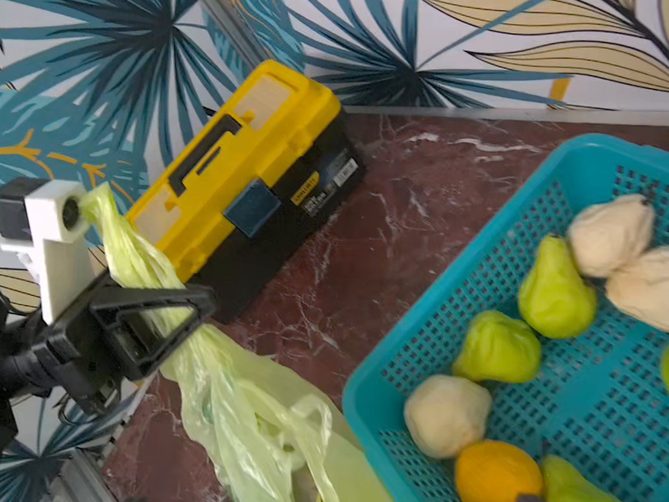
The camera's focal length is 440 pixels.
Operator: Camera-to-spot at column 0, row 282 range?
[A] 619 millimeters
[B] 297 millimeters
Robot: A
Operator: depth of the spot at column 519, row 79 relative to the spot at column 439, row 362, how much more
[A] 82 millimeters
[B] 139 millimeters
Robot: B
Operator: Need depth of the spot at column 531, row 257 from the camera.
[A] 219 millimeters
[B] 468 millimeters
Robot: B
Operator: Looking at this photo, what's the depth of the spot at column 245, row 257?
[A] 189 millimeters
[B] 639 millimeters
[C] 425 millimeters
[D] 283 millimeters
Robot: B
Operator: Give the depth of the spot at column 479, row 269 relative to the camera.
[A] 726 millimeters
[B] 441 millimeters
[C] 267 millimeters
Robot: B
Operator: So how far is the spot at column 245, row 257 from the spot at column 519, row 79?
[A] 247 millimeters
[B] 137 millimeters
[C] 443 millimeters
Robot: C
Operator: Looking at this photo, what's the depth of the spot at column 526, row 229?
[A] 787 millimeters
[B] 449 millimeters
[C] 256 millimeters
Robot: B
